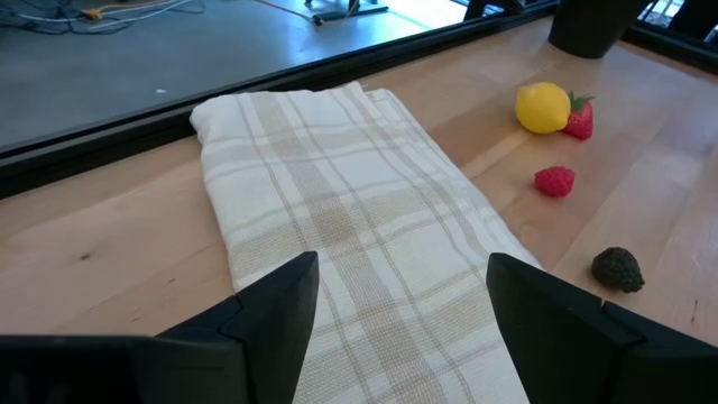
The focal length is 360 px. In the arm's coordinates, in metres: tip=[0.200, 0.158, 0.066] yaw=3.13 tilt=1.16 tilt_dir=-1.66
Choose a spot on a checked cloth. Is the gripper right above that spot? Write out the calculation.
Checked cloth: pixel (336, 202)
Where the gripper would land: (357, 367)
Offset right in the picture ≈ -0.015 m
Offset up in the picture ≈ 0.097 m
Picture right, in the arm's axes = (cos(yaw), sin(yaw)) = (cos(3.13), sin(3.13)) = (-1.000, 0.012)
Picture up, in the arm's axes = (-sin(yaw), cos(yaw)) = (-0.012, -1.000)
Move = offset right × picture right + offset up × picture up = -0.015 × (-1.000, 0.012) + 0.097 × (-0.012, -1.000) = (0.014, -0.097) m
New position = tip + move = (0.200, 0.158) + (0.014, -0.097) = (0.214, 0.061) m
Length of the move = √(0.014² + (-0.097)²) = 0.098 m
Lined up (within 0.02 m)? 0.098 ≥ 0.02, so no
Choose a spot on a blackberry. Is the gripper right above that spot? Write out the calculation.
Blackberry: pixel (617, 269)
Where the gripper would land: (357, 367)
Offset right in the picture ≈ 0.162 m
Offset up in the picture ≈ 0.067 m
Picture right, in the arm's axes = (cos(yaw), sin(yaw)) = (cos(3.13), sin(3.13)) = (-1.000, 0.012)
Picture up, in the arm's axes = (-sin(yaw), cos(yaw)) = (-0.012, -1.000)
Move = offset right × picture right + offset up × picture up = 0.162 × (-1.000, 0.012) + 0.067 × (-0.012, -1.000) = (-0.163, -0.065) m
New position = tip + move = (0.200, 0.158) + (-0.163, -0.065) = (0.037, 0.093) m
Length of the move = √((-0.163)² + (-0.065)²) = 0.175 m
Lined up (within 0.02 m)? 0.175 ≥ 0.02, so no
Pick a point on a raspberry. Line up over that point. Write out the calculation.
Raspberry: pixel (554, 178)
Where the gripper would land: (357, 367)
Offset right in the picture ≈ 0.150 m
Offset up in the picture ≈ 0.148 m
Picture right, in the arm's axes = (cos(yaw), sin(yaw)) = (cos(3.13), sin(3.13)) = (-1.000, 0.012)
Picture up, in the arm's axes = (-sin(yaw), cos(yaw)) = (-0.012, -1.000)
Move = offset right × picture right + offset up × picture up = 0.150 × (-1.000, 0.012) + 0.148 × (-0.012, -1.000) = (-0.152, -0.146) m
New position = tip + move = (0.200, 0.158) + (-0.152, -0.146) = (0.048, 0.012) m
Length of the move = √((-0.152)² + (-0.146)²) = 0.211 m
Lined up before moving (within 0.02 m)? 0.211 ≥ 0.02, so no
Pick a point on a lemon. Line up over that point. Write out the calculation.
Lemon: pixel (542, 107)
Where the gripper would land: (357, 367)
Offset right in the picture ≈ 0.162 m
Offset up in the picture ≈ 0.230 m
Picture right, in the arm's axes = (cos(yaw), sin(yaw)) = (cos(3.13), sin(3.13)) = (-1.000, 0.012)
Picture up, in the arm's axes = (-sin(yaw), cos(yaw)) = (-0.012, -1.000)
Move = offset right × picture right + offset up × picture up = 0.162 × (-1.000, 0.012) + 0.230 × (-0.012, -1.000) = (-0.165, -0.228) m
New position = tip + move = (0.200, 0.158) + (-0.165, -0.228) = (0.035, -0.070) m
Length of the move = √((-0.165)² + (-0.228)²) = 0.281 m
Lined up before moving (within 0.02 m)? 0.281 ≥ 0.02, so no
